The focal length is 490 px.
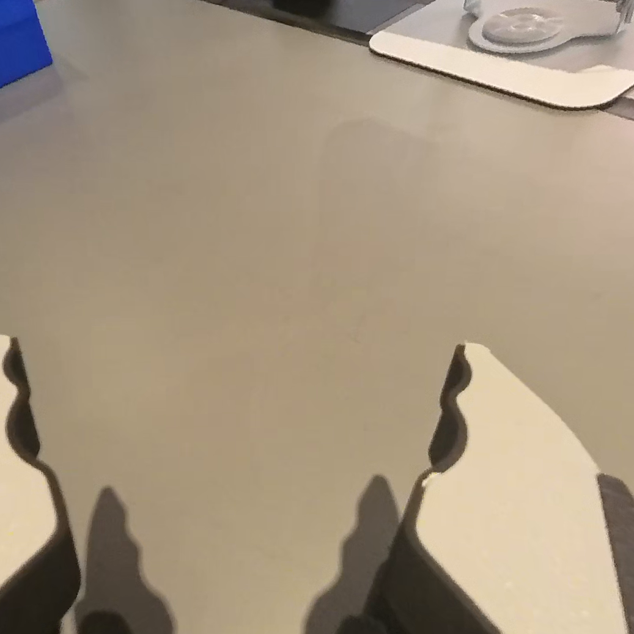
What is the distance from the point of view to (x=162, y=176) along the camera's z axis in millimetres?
404

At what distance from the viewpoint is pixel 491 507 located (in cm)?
7.9

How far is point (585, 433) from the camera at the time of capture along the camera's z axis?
0.790ft

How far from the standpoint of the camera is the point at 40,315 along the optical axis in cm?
30.7

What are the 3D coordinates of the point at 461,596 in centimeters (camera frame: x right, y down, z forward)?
(1.8, 3.6, 6.4)

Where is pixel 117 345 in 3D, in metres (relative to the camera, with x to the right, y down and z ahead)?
(-0.125, 0.018, 0.287)

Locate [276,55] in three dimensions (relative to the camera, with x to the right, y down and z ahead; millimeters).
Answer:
(-48, -262, 530)

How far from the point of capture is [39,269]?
1.108 feet

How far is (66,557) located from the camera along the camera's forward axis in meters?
0.064

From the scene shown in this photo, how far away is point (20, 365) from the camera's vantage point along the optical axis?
105mm

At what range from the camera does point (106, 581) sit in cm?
19.6

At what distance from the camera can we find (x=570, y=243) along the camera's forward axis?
1.058 ft
